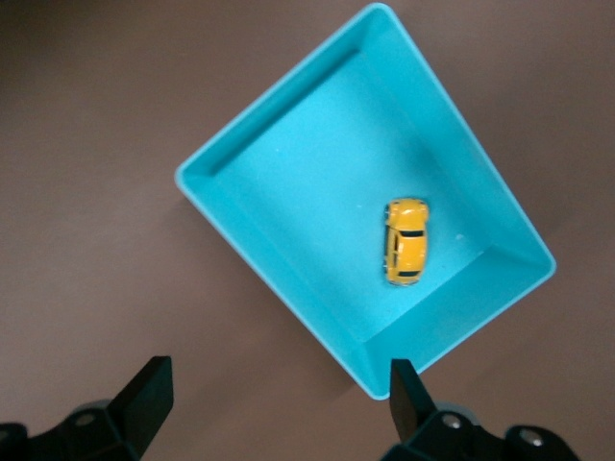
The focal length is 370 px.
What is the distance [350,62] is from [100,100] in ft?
0.927

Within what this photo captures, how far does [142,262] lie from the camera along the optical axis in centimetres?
45.4

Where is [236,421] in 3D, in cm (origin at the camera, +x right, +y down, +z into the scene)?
(-10.1, 26.3, 51.3)

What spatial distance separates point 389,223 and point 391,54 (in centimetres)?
18.8

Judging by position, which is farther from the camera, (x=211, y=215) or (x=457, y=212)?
(x=457, y=212)

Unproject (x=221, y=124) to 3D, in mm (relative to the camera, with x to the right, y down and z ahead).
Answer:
(-101, -124, 426)

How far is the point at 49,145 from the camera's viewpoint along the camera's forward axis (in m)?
0.416

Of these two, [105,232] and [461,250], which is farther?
[461,250]

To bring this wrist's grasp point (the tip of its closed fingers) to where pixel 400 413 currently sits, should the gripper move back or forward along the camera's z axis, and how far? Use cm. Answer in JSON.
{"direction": "back", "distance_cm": 3.2}

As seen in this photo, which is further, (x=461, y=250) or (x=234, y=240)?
(x=461, y=250)

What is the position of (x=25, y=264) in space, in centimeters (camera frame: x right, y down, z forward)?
(-34.2, 3.9, 44.3)

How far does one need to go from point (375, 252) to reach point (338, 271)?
5.3 cm

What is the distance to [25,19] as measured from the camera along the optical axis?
38.7 cm

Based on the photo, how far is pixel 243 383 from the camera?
1.644 ft

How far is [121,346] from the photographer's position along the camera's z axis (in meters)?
0.475

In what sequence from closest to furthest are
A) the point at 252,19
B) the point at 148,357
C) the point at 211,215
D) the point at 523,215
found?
the point at 211,215 → the point at 523,215 → the point at 252,19 → the point at 148,357

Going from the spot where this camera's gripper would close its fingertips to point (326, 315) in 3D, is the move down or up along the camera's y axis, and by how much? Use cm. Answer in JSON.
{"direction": "down", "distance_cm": 4.5}

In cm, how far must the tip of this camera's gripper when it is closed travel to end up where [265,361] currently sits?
35.5

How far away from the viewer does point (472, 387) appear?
53.2 centimetres

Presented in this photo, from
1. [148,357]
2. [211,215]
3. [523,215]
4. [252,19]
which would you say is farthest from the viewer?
[148,357]

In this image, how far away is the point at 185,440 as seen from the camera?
513 millimetres

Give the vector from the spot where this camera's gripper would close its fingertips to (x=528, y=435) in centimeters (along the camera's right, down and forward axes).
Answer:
(6.8, -0.6, -6.7)

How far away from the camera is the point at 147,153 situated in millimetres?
426

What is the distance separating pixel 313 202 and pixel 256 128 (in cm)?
11.1

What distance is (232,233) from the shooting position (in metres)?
0.362

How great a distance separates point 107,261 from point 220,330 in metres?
0.163

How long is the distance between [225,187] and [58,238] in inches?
8.22
